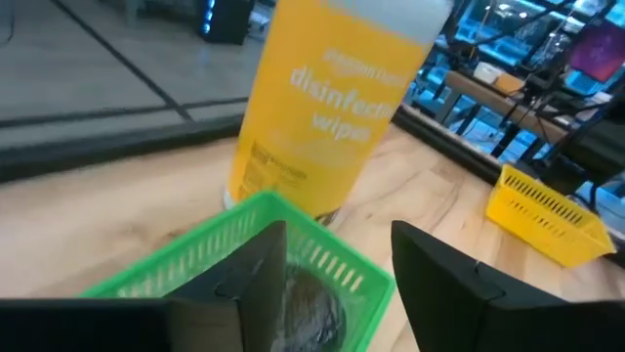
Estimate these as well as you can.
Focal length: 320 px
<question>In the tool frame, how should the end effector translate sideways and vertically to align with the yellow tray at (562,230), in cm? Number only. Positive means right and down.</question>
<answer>31.7, 14.9</answer>
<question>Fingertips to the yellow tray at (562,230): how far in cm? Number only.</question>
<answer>44.3</answer>
